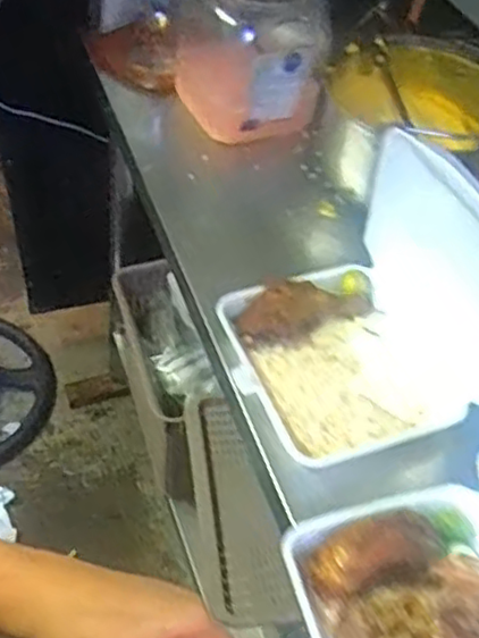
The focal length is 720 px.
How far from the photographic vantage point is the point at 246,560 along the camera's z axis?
83.9 cm

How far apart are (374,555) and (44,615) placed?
0.237m

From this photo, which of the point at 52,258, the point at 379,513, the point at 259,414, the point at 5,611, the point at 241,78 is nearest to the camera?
the point at 5,611

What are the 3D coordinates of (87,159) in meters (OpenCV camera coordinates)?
(-0.303, -0.319, 1.410)

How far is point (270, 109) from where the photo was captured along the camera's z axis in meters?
0.817

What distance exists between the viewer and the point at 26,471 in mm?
1380

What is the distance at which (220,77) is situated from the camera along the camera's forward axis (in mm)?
823

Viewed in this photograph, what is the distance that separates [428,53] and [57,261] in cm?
88.2

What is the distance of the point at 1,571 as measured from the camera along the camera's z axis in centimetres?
34.2

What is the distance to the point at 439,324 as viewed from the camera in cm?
62.8

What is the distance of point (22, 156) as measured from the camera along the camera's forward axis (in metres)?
1.418

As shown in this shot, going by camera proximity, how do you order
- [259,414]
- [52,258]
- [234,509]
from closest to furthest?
[259,414]
[234,509]
[52,258]

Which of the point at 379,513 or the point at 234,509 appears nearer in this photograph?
the point at 379,513

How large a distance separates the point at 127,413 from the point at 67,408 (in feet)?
0.409

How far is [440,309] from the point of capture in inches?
24.67

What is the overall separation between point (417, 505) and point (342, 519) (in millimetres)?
63

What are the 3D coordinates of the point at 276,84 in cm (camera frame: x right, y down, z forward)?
(4.1, -26.2, 80.2)

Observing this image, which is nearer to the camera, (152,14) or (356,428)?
(356,428)

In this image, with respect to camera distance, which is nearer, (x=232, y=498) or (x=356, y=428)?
(x=356, y=428)

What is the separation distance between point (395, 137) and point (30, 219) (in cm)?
102.6

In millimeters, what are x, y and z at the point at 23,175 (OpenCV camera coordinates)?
(-437, -291, 1421)

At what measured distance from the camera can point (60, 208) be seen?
1435 mm

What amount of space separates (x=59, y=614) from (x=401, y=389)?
1.154 ft
